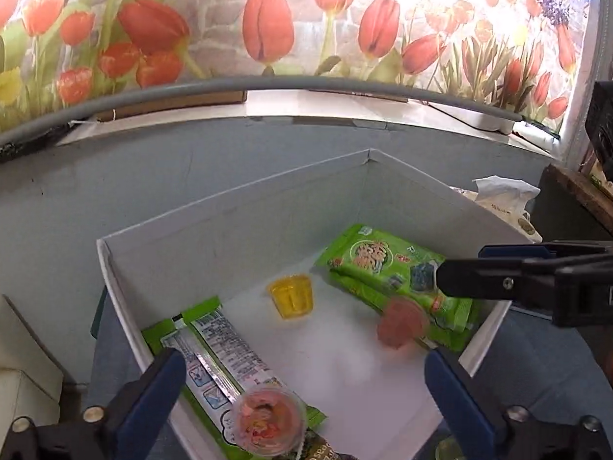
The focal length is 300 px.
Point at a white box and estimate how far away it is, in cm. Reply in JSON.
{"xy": [236, 194], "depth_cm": 22.5}
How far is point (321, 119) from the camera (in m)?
0.378
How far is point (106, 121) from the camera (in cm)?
33.3
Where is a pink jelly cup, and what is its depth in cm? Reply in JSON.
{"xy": [271, 420], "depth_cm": 16.9}
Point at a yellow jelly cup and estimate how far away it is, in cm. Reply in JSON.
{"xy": [291, 295], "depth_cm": 27.3}
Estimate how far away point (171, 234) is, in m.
0.201
